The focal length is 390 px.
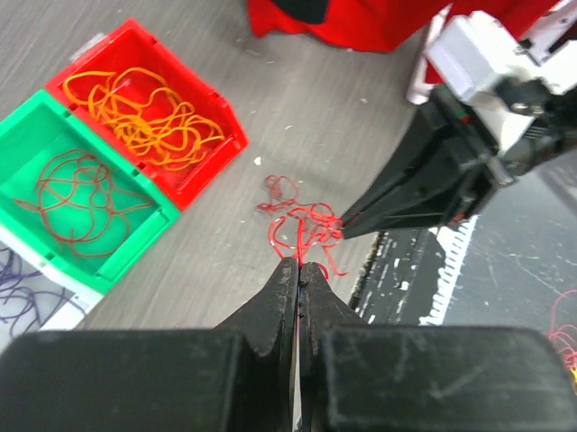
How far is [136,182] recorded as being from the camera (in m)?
0.406

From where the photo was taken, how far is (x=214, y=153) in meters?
0.461

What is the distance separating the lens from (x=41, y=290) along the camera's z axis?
435 mm

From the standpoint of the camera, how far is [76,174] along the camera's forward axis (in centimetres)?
46.1

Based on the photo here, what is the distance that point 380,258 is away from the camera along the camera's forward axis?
0.536 metres

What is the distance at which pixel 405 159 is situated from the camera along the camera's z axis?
26.9 centimetres

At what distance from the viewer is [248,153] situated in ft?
1.692

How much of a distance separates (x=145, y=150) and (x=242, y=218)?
5.61 inches

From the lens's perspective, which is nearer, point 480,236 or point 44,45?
point 44,45

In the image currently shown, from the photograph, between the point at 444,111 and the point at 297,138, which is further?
the point at 297,138

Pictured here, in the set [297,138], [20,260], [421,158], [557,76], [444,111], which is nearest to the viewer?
[557,76]

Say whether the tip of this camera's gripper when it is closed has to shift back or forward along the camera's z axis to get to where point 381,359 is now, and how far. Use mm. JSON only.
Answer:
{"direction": "back", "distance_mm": 117}

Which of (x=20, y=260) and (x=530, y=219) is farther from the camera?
(x=530, y=219)

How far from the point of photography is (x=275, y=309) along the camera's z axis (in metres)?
0.093

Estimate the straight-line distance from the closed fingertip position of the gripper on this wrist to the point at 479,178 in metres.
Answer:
0.158

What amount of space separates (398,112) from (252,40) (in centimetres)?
23.5

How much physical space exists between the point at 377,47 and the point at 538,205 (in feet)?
1.181

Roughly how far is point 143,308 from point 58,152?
20.7 centimetres

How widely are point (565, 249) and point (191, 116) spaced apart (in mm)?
608

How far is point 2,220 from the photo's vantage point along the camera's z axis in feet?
1.216

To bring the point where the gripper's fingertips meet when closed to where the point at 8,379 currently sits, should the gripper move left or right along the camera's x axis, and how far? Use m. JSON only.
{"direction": "left", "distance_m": 0.026}

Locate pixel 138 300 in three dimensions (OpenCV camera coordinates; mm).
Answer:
(-175, 99, 460)

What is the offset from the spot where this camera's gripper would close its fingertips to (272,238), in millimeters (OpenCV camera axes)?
(-23, 10, 357)

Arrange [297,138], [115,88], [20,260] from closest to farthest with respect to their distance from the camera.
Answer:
[20,260]
[115,88]
[297,138]

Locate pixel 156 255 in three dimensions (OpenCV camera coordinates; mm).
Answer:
(-158, 47, 472)

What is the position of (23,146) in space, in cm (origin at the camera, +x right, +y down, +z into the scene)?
(-28.2, -7.4, 42.3)

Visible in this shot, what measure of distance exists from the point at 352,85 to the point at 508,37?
39.5 centimetres
